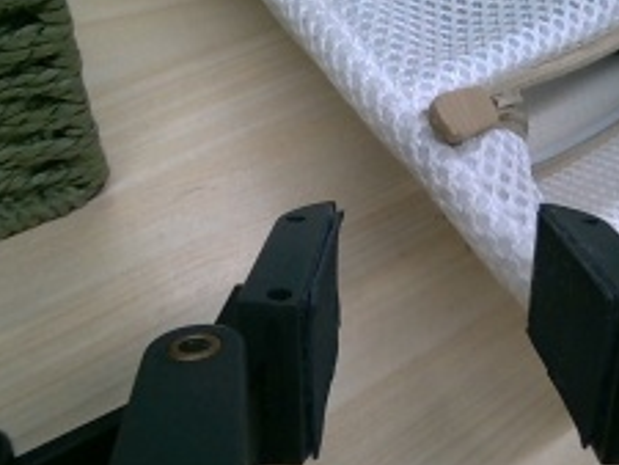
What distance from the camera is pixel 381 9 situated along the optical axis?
0.163 m

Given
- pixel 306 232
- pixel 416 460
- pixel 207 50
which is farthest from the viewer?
pixel 207 50

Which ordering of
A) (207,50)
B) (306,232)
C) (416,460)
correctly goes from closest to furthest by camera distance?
(306,232) → (416,460) → (207,50)

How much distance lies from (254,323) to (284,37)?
0.152 metres

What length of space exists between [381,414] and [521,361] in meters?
0.042

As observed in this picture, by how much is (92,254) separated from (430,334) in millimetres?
90

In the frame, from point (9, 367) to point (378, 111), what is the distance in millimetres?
101

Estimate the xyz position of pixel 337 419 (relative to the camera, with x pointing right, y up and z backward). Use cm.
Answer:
(0.7, -4.5, -14.3)

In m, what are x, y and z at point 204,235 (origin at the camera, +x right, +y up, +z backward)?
(-0.027, -0.001, -0.167)

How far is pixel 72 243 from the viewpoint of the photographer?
16.2cm

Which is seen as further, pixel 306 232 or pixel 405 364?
pixel 405 364

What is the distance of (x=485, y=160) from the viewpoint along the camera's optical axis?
4.88 inches

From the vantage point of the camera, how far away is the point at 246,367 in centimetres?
7.1

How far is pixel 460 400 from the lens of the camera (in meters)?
0.148

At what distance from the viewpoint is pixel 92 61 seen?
195 millimetres

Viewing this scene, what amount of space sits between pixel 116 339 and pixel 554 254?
0.345ft

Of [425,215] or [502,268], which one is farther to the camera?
[425,215]

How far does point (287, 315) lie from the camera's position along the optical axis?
7.9cm

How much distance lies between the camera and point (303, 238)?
96 millimetres

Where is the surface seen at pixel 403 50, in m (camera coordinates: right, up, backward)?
(0.024, 0.046, -0.151)

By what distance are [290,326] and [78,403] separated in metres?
0.083

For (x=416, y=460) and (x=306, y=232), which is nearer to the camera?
(x=306, y=232)

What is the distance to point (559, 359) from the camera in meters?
0.089
